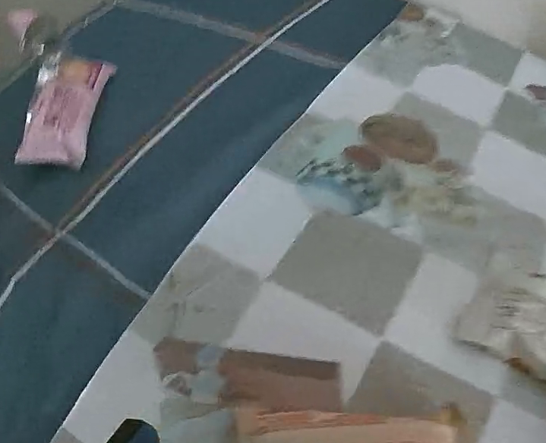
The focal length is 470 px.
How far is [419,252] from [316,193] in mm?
69

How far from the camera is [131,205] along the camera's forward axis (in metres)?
0.273

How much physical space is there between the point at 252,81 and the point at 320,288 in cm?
17.5

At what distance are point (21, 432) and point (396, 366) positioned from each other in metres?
0.194

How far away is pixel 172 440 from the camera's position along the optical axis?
0.194 meters

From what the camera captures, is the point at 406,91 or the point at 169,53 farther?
the point at 169,53

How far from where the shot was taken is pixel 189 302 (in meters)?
0.235

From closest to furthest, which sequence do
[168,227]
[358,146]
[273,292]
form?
[273,292]
[168,227]
[358,146]

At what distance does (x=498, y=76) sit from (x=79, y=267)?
1.108ft

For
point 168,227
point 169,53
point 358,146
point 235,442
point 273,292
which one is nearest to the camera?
point 235,442

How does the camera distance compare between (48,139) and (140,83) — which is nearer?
(48,139)

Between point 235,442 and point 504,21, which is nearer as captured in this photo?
point 235,442

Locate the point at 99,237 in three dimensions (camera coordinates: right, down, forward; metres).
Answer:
(-0.102, 0.006, 0.261)

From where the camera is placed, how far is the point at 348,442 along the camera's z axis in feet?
0.519

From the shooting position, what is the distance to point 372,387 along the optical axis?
0.204 metres

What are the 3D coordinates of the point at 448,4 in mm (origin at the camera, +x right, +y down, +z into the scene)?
(156, -214, 392)

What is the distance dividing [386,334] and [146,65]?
0.917 ft

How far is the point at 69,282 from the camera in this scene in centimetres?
24.4

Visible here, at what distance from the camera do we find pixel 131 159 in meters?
0.295

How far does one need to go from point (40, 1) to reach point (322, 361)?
826 mm

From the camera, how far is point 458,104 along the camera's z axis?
0.318 meters

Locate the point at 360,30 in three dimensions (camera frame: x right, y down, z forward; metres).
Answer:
(0.068, -0.166, 0.373)

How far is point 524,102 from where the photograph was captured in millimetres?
323
